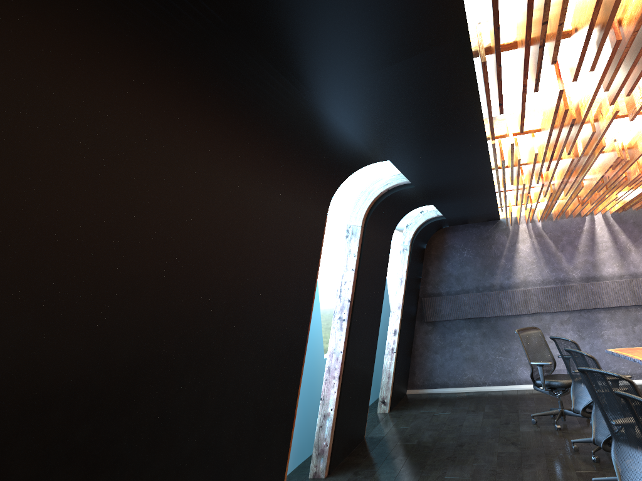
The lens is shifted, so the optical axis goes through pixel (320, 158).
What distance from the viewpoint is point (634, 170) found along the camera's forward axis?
6411 mm

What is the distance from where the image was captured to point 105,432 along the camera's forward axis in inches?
99.0

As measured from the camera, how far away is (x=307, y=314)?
16.0ft

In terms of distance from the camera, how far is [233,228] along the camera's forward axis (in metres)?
3.47

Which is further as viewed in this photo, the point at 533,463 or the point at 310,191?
the point at 533,463

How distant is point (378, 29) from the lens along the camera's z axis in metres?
2.59

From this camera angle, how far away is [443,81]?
329cm

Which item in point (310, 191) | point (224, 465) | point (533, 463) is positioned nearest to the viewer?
point (224, 465)

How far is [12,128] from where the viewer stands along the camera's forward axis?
6.27 feet

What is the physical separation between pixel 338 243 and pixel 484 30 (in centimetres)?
731

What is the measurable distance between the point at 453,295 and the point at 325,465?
209 inches

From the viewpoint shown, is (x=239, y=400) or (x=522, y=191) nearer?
(x=239, y=400)

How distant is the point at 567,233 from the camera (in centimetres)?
1021

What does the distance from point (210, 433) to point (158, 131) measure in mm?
2004

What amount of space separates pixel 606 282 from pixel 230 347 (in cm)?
849

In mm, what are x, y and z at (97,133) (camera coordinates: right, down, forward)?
(-933, -105, 2294)

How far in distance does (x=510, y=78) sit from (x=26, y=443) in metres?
4.24

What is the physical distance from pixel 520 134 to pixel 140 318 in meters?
3.50

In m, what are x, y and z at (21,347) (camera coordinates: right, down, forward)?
(-1.11, 0.70, 2.03)

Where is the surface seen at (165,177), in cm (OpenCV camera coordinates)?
(-78, 10, 276)

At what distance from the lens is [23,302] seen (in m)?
2.02

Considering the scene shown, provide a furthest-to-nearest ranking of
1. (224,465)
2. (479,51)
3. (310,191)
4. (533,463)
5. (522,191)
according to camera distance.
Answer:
(522,191) → (533,463) → (310,191) → (224,465) → (479,51)
